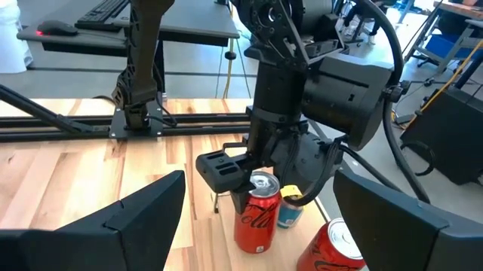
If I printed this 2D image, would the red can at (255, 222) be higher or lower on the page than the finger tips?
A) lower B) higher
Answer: A
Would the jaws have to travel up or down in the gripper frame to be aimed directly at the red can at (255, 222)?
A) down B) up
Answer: A
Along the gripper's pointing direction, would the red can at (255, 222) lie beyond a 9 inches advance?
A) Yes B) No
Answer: B
